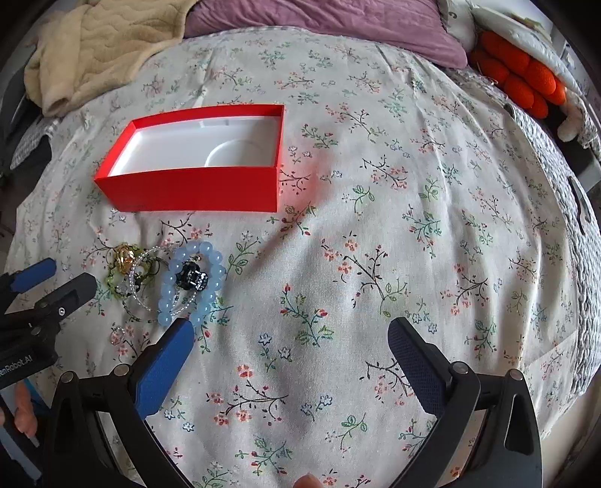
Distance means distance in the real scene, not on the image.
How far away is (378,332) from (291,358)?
7.0cm

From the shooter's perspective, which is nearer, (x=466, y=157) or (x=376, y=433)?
(x=376, y=433)

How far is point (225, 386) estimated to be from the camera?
14.5 cm

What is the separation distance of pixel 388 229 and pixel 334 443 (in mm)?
185

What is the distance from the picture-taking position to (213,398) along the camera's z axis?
0.141m

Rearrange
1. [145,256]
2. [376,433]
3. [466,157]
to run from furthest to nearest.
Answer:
[466,157]
[145,256]
[376,433]

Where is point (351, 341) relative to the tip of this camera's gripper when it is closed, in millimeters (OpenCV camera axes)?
(42, 29, 31)

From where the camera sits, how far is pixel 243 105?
189mm

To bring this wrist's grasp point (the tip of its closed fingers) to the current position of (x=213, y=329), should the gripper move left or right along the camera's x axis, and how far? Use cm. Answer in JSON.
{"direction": "left", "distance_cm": 6.4}

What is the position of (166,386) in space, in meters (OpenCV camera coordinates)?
(-0.050, 0.052, 0.070)

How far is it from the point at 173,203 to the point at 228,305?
10.7cm

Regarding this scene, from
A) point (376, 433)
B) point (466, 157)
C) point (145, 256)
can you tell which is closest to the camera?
point (376, 433)

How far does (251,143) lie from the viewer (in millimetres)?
190

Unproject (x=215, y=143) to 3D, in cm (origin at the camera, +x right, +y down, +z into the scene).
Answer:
(-7.5, -10.5, 19.3)

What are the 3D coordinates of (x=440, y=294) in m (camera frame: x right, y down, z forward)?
(0.132, 0.036, 0.175)

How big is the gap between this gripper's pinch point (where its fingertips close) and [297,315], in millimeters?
43

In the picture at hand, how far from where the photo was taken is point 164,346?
7.7cm

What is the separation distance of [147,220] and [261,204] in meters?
0.119

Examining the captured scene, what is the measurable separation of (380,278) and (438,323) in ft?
0.219

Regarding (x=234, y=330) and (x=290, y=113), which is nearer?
(x=234, y=330)

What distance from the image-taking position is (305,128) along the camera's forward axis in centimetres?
25.1

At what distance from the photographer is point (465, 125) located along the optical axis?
0.870ft

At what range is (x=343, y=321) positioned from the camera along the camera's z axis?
0.168 metres

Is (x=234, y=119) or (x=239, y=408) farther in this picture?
(x=234, y=119)

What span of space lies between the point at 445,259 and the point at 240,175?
19.7 cm

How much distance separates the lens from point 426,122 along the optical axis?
0.257m

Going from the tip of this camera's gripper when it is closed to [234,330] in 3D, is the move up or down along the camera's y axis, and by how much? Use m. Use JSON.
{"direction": "down", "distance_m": 0.022}
